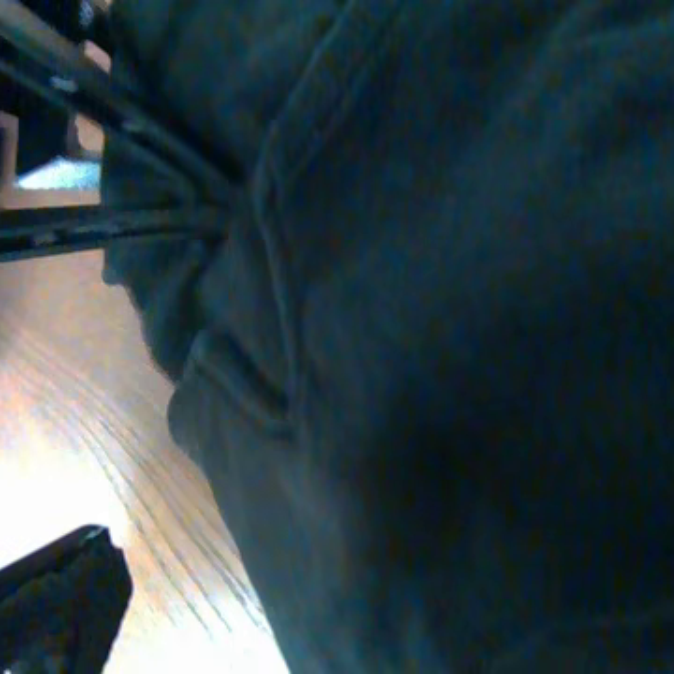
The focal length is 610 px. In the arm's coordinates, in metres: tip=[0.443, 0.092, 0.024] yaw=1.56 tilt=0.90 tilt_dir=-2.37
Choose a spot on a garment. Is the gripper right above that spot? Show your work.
Garment: pixel (577, 339)
Spot straight below the gripper: (505, 536)
Offset right in the picture ≈ 0.018 m
Offset up in the picture ≈ 0.036 m
Picture right, in the arm's axes = (cos(yaw), sin(yaw)) = (cos(1.56), sin(1.56)) = (0.011, 1.000)
Picture up, in the arm's axes = (-sin(yaw), cos(yaw)) = (-1.000, 0.011)
Move = offset right × picture right + offset up × picture up = 0.018 × (0.011, 1.000) + 0.036 × (-1.000, 0.011) = (-0.036, 0.018) m
Target = tip + move = (0.443, 0.092) + (-0.036, 0.018) = (0.407, 0.110) m
Distance to move = √((-0.036)² + 0.018²) = 0.040 m
Lined up (within 0.02 m)? 0.040 ≥ 0.02, so no
